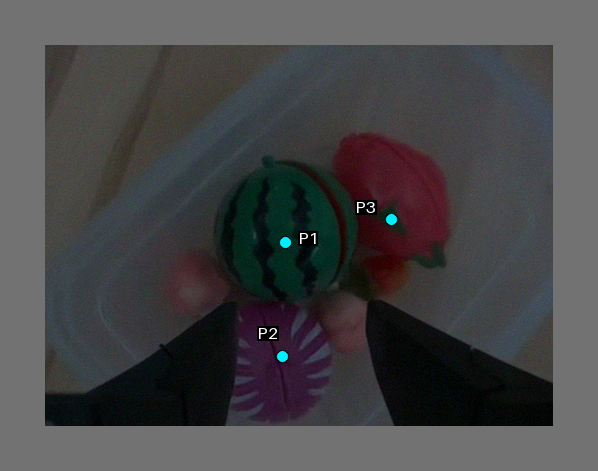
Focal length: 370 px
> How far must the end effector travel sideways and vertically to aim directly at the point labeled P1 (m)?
0.003 metres left, then 0.010 metres up
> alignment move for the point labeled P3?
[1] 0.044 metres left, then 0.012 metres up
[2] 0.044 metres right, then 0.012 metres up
[2]
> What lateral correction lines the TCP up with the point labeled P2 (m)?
0.004 metres left
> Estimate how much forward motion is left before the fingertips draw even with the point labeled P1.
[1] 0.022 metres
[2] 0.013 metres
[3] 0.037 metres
[3]
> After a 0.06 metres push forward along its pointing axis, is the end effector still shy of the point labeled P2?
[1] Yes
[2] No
[2]
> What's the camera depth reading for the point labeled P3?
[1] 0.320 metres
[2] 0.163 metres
[2]
